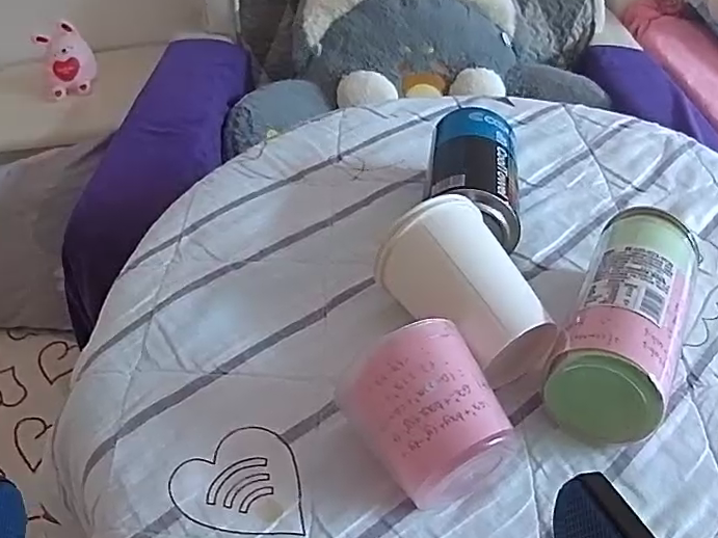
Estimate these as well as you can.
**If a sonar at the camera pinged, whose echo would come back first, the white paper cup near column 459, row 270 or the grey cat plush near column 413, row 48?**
The white paper cup.

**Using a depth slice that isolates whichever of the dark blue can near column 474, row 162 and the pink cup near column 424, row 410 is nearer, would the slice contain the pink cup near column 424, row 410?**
Yes.

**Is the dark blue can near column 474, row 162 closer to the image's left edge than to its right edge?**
No.

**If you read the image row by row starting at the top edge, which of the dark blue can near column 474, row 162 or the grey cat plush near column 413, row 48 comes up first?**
The grey cat plush.

